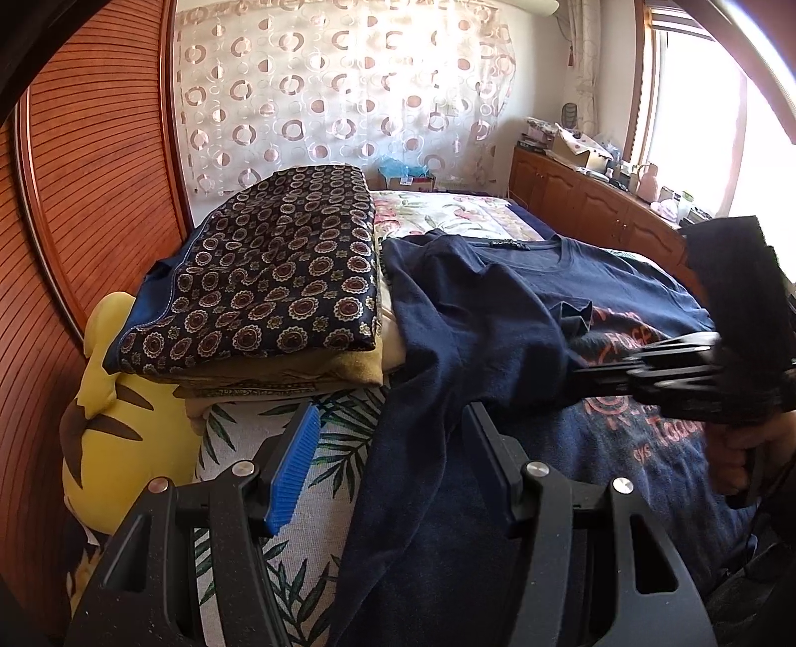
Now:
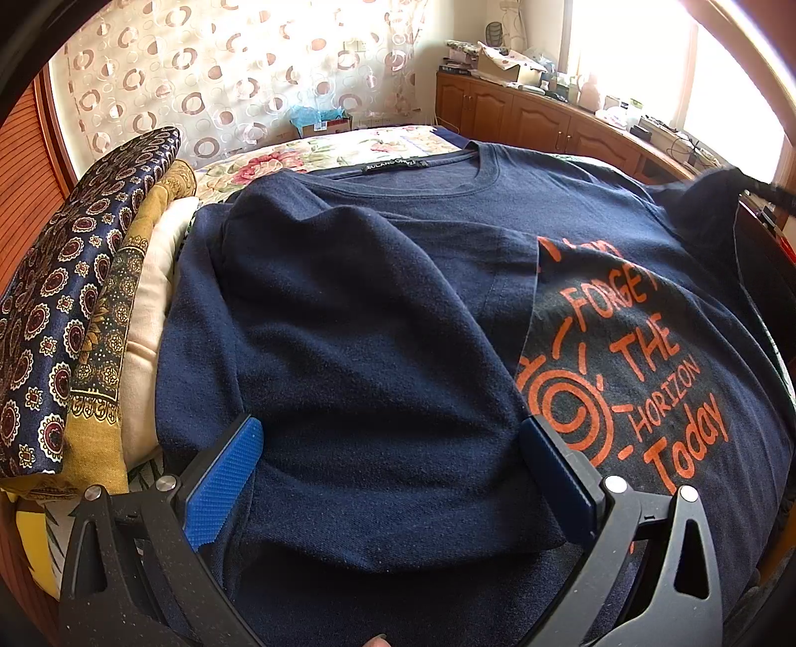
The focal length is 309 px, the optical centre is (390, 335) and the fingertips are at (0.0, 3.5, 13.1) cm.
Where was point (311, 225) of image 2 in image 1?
[478, 274]
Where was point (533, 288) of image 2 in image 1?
[587, 328]
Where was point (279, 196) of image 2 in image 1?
[459, 251]
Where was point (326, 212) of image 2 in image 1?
[484, 268]
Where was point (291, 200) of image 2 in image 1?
[465, 255]
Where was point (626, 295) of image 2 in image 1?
[641, 343]
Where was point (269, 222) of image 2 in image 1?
[455, 265]
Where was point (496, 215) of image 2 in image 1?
[571, 288]
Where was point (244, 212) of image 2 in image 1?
[440, 254]
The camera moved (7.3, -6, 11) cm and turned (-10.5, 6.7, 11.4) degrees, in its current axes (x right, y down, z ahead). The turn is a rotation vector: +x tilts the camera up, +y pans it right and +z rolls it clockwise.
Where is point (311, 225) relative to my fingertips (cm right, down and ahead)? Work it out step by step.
Same point in image 1: (478, 274)
Lens distortion: too large to triangulate
Depth ≈ 13.6 cm
Right of the camera ≈ -3.7 cm
Down from the camera ≈ -5.2 cm
From the fingertips = (right, down, depth) - fingertips = (-3.7, -5.2, 13.6) - (0.0, 3.5, 13.1) = (-3.7, -8.7, 0.5) cm
Would the fingertips close on that exact spot? no
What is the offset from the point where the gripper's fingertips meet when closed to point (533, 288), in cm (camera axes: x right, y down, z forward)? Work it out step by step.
Same point in image 1: (587, 328)
Lens distortion: too large to triangulate
Depth ≈ 13.6 cm
Right of the camera ≈ 6.8 cm
Down from the camera ≈ -2.2 cm
From the fingertips = (right, down, depth) - fingertips = (6.8, -2.2, 13.6) - (0.0, 3.5, 13.1) = (6.8, -5.7, 0.5) cm
Would the fingertips close on that exact spot? no
